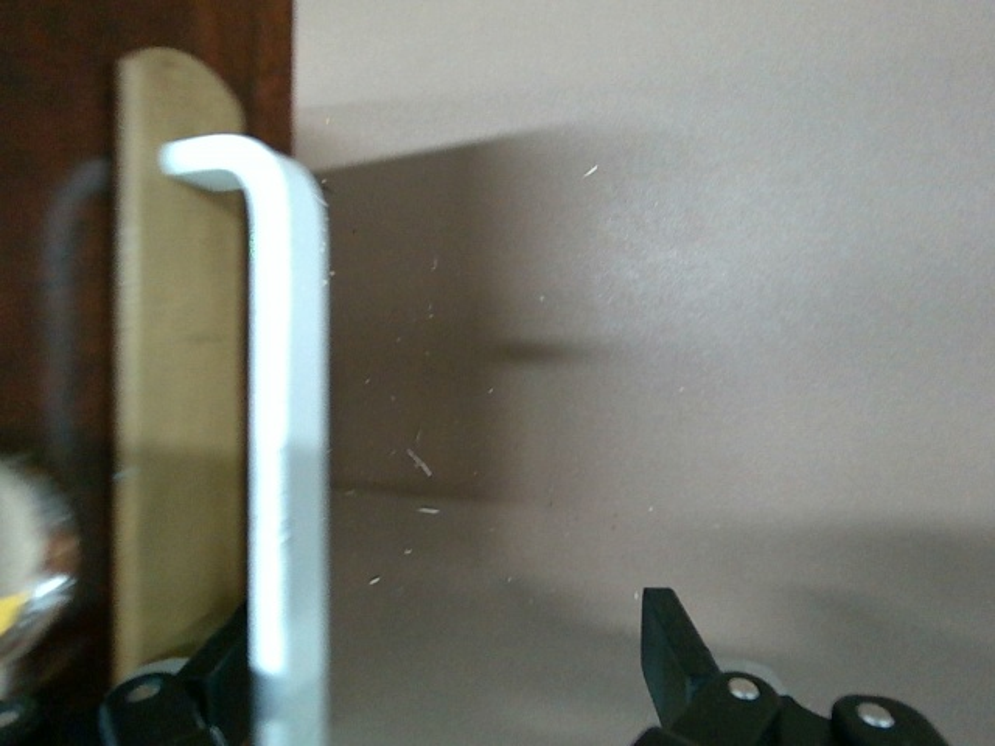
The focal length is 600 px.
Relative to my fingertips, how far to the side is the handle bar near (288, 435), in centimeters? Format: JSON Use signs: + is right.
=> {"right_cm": -3.0}
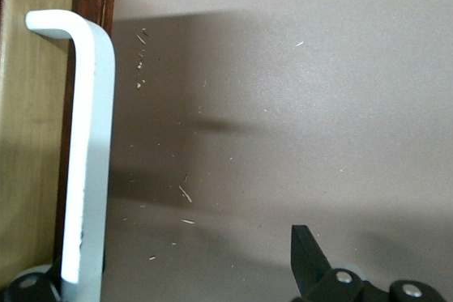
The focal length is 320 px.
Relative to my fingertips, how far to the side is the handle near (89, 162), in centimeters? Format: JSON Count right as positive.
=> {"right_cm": -3.4}
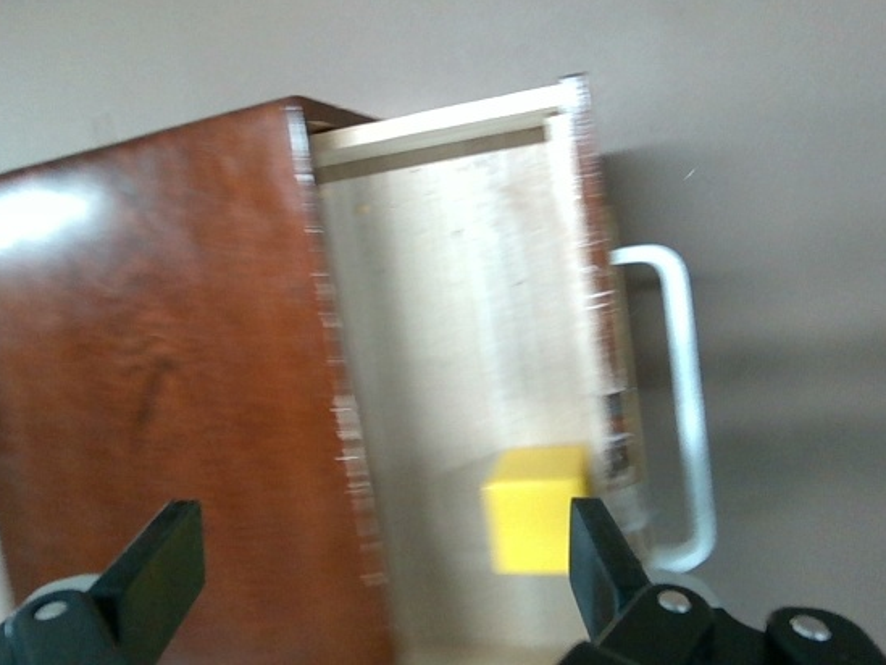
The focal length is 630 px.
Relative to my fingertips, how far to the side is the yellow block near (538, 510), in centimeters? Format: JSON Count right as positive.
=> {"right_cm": 6.5}
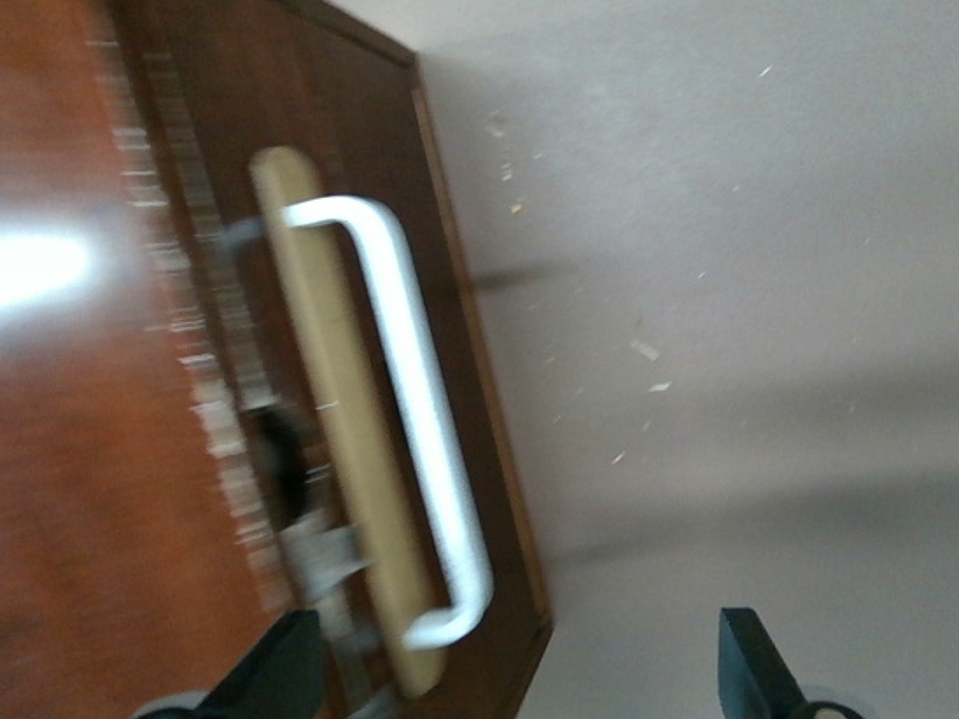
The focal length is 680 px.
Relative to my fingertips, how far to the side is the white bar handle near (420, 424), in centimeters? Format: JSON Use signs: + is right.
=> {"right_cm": -3.9}
